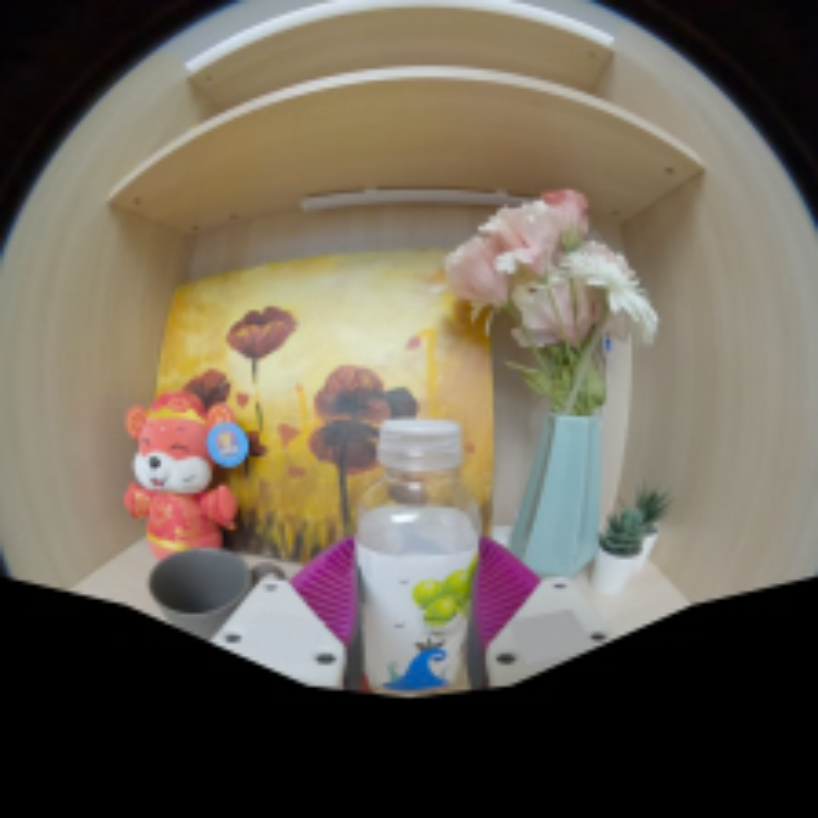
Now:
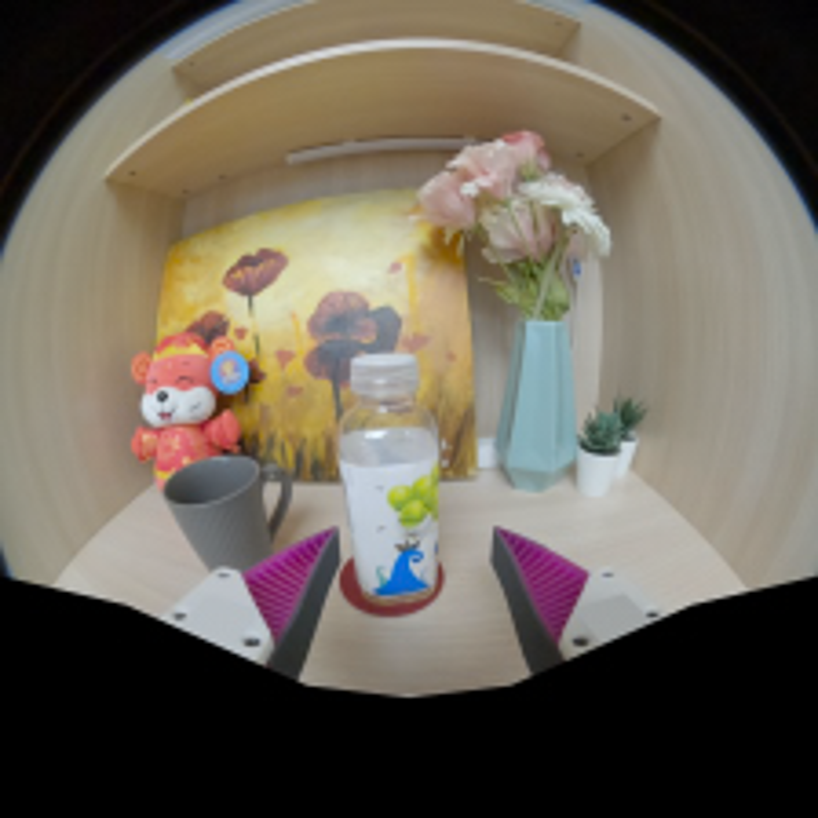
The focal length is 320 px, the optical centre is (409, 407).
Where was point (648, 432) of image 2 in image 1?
[670, 523]
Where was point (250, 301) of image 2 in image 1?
[254, 365]
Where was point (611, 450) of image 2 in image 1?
[633, 550]
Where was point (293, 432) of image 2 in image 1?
[294, 514]
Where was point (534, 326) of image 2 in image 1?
[566, 422]
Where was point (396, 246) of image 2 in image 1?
[416, 318]
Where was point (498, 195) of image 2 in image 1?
[537, 270]
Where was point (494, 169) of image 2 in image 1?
[535, 240]
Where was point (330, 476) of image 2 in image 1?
hidden
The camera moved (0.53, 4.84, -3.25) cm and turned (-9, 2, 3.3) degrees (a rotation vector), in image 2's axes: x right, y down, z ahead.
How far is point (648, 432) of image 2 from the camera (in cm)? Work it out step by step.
Same point in image 1: (670, 523)
Lens distortion: too large to triangulate
Depth by eye ≈ 34.4 cm
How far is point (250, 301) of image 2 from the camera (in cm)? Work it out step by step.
Same point in image 1: (254, 365)
Lens distortion: too large to triangulate
Depth by eye ≈ 38.9 cm
